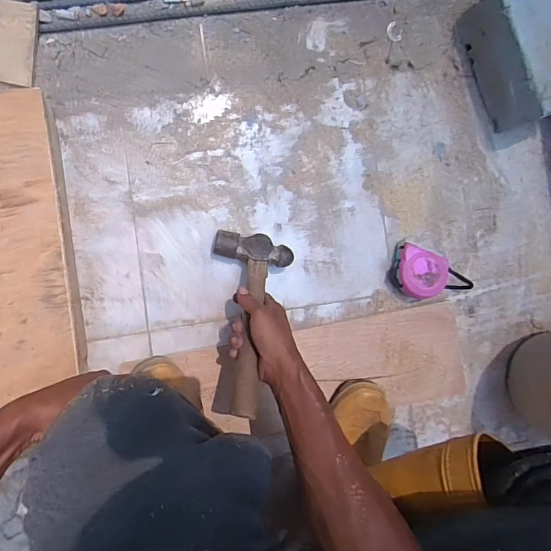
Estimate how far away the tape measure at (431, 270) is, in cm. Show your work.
Edge pixels: (393, 252), (473, 286)
Physical size ≈ 14.0 cm
Size in pixels = √((473 − 393)² + (286 − 252)²) = 87 px
Focal length ≈ 400 px
Distance = focal length × physical size ÷ size in pixels = 400 × 14.0 ÷ 87 = 64.4 cm
